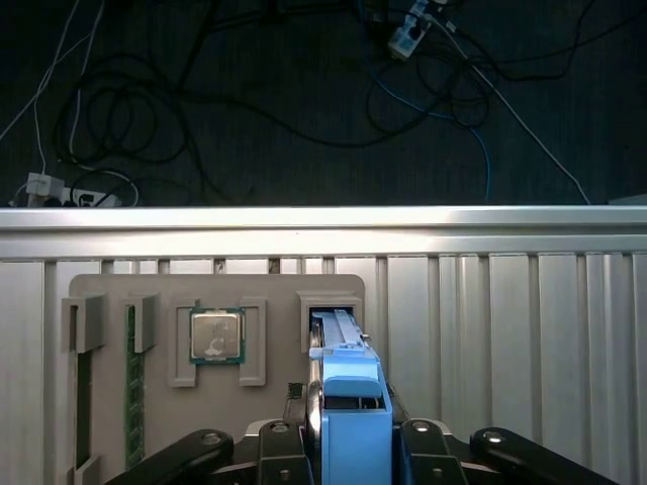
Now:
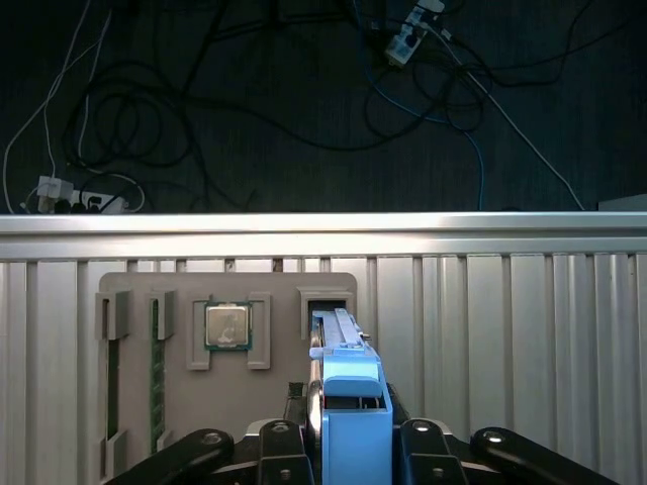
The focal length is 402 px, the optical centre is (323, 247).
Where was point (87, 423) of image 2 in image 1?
[55, 448]
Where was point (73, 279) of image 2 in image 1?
[39, 282]
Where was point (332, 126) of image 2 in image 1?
[332, 122]
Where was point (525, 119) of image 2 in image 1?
[532, 115]
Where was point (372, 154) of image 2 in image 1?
[374, 150]
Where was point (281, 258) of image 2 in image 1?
[278, 257]
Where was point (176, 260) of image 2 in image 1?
[158, 260]
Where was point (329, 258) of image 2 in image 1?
[332, 257]
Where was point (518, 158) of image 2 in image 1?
[525, 154]
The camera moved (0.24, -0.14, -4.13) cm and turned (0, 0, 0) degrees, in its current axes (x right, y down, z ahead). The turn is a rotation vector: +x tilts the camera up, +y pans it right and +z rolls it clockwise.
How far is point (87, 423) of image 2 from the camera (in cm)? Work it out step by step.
Match in image 1: (55, 448)
Lens distortion: small
Corrected for the turn = (55, 448) rotated by (0, 0, 0) degrees = (55, 448)
Disparity in x = 55 − 87 = -32 px
Pixels from centre = 55 − 323 = -268 px
Depth = (focal length × move right − pixels from centre × move ahead) ÷ disparity = (402 × 0.24 − (-268) × (-4.13)) ÷ (-32) = (96.48 − 1106.84) ÷ (-32) = -1010.36 ÷ (-32) = 31.6 cm
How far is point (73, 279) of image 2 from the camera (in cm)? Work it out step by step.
Match in image 1: (39, 282)
Lens distortion: small
Corrected for the turn = (39, 282) rotated by (0, 0, 0) degrees = (39, 282)
Disparity in x = 39 − 73 = -34 px
Pixels from centre = 39 − 323 = -284 px
Depth = (focal length × move right − pixels from centre × move ahead) ÷ disparity = (402 × 0.24 − (-284) × (-4.13)) ÷ (-34) = (96.48 − 1172.92) ÷ (-34) = -1076.44 ÷ (-34) = 31.7 cm
